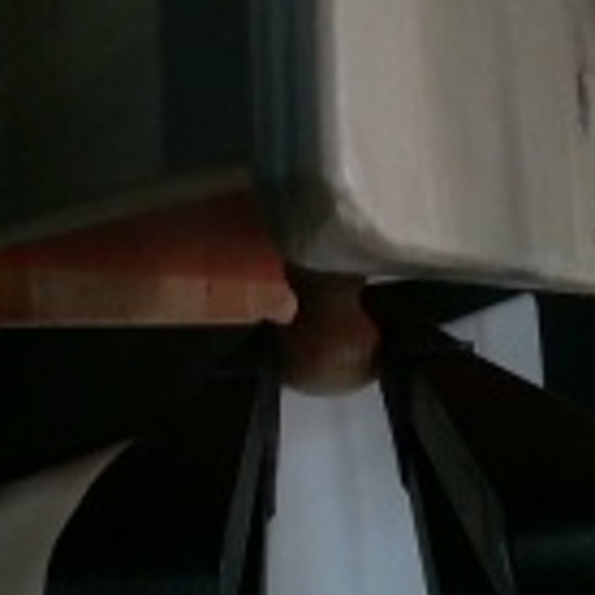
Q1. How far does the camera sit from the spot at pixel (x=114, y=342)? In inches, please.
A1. The spot at pixel (x=114, y=342) has a depth from the camera of 6.8 inches.

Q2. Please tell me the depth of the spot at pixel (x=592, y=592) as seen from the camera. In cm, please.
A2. The estimated depth of the spot at pixel (x=592, y=592) from the camera is 7.2 centimeters.

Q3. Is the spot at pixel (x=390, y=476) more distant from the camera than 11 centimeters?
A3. yes

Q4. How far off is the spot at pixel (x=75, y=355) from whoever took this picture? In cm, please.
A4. The depth of the spot at pixel (x=75, y=355) is 16.3 centimeters.

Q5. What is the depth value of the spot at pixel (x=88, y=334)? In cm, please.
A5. The range from the camera to the spot at pixel (x=88, y=334) is 16.6 centimeters.

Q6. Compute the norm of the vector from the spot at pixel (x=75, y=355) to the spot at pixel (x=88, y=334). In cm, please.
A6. As the crow flies, the spot at pixel (x=75, y=355) to the spot at pixel (x=88, y=334) is 0.5 centimeters.

